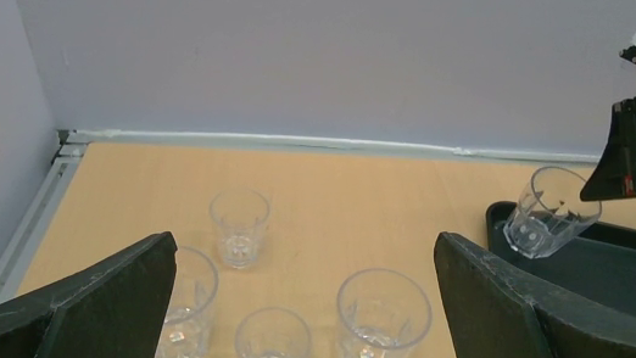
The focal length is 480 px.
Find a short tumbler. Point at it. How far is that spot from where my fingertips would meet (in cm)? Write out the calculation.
Where the fingertips would meet: pixel (304, 241), depth ≈ 14.9 cm
Short tumbler: pixel (384, 309), depth ≈ 46.2 cm
Forward = object depth − fingertip depth = 46.2 − 14.9 = 31.3 cm
Right of the fingertips ≈ 6.5 cm
Down from the fingertips ≈ 10.0 cm
Distance = √(forward² + right² + down²) = √(31.3² + 6.5² + 10.0²) = 33.5 cm
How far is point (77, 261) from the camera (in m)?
0.53
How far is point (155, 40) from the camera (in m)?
0.63
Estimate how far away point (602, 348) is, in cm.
6.3
